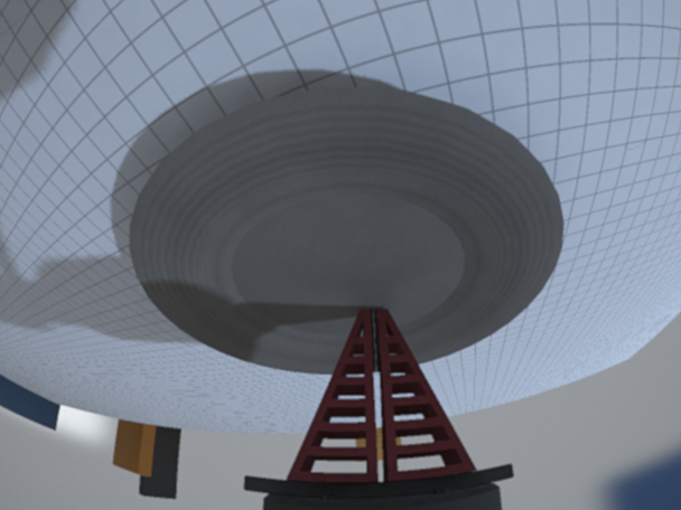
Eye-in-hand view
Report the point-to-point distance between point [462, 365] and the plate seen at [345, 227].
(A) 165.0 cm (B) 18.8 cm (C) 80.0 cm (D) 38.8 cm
B
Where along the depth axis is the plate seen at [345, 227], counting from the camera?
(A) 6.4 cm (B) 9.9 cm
B
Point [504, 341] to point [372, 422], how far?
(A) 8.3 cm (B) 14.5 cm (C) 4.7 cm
B
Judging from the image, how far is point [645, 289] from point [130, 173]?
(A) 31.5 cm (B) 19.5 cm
A
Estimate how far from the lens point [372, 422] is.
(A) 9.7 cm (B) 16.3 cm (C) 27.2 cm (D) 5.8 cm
A
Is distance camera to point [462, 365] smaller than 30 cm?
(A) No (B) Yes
B
